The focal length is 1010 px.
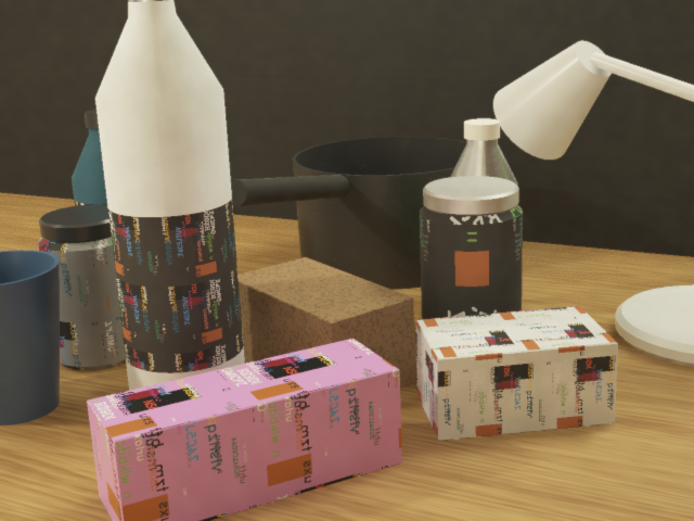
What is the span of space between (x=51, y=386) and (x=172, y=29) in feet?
0.920

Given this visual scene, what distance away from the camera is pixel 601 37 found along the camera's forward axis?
1.146 meters

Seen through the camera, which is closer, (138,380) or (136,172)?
(136,172)

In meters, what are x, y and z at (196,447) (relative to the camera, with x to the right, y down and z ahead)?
(-0.088, 0.109, 0.591)

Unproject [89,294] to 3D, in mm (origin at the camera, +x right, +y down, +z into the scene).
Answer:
(-206, 27, 809)

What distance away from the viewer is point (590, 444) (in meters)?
0.679

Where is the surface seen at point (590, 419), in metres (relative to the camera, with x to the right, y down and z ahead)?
(0.169, 0.110, 0.702)

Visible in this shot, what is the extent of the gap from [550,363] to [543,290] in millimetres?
297

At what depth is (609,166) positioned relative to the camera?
46.62 inches

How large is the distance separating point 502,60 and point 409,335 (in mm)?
544

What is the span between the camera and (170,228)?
0.690 metres

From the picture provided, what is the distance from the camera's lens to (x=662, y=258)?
105.3cm

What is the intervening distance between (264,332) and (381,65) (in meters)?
0.575

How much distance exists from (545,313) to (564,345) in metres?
0.063

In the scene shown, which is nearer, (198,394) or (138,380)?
(198,394)

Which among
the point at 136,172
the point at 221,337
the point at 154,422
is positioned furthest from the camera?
the point at 221,337

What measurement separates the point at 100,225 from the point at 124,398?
0.222 m

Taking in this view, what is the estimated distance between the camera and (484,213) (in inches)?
29.93

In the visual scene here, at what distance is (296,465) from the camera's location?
0.626 m

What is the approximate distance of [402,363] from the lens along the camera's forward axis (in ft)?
2.530

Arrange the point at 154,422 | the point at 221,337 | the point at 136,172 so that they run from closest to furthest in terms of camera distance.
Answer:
the point at 154,422 → the point at 136,172 → the point at 221,337

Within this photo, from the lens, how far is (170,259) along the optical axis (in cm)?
69.7

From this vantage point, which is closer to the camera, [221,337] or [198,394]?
[198,394]
